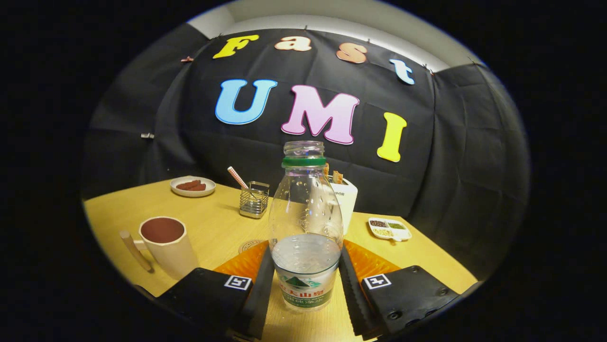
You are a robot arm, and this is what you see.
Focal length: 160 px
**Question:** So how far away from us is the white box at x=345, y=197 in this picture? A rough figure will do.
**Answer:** 380 millimetres

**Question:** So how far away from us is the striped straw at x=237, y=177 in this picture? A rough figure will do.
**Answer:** 401 millimetres

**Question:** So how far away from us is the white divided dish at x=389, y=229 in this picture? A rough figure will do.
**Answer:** 469 millimetres

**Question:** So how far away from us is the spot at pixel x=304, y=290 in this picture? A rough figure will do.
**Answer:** 98 millimetres

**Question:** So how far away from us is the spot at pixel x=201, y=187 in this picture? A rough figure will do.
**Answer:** 546 millimetres

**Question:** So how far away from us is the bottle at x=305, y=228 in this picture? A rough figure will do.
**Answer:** 98 millimetres

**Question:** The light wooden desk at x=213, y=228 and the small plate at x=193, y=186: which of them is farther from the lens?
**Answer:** The small plate

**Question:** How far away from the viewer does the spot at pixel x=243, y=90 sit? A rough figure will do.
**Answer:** 655 millimetres

